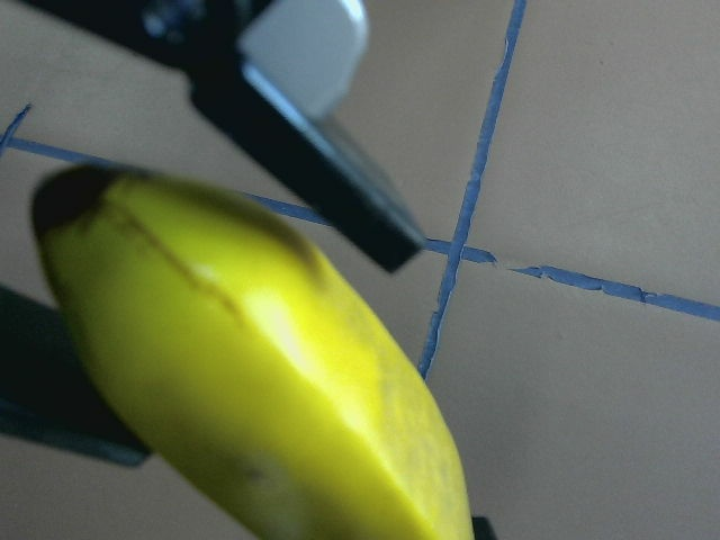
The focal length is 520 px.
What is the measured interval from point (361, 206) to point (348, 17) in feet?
0.078

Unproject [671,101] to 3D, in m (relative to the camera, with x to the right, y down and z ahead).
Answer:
(0.236, -0.127, 0.395)

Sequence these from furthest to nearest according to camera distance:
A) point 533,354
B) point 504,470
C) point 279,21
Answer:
point 533,354, point 504,470, point 279,21

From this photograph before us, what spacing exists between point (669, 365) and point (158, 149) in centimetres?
41.1

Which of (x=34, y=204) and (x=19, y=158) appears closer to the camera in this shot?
(x=34, y=204)

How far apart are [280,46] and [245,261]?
0.105 ft

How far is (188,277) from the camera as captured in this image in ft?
0.244

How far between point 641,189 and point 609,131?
0.053 metres

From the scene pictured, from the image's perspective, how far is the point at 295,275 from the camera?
0.284 feet

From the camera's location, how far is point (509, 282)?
1.183ft

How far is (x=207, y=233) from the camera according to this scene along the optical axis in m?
0.080

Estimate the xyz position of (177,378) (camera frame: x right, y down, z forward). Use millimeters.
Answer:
(-26, 16, 75)

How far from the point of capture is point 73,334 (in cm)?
8.0

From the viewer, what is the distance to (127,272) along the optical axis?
75 mm

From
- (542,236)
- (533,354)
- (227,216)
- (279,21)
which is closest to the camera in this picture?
(279,21)

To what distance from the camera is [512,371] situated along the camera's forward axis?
34.0 cm

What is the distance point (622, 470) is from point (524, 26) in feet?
1.137

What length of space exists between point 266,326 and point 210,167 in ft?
1.215

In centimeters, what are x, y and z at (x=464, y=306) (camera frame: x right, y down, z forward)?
(7.1, 2.6, 35.8)

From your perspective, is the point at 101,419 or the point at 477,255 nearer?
the point at 101,419

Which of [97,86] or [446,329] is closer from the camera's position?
[446,329]

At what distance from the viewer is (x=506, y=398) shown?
335 millimetres

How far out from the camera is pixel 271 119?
2.55 inches
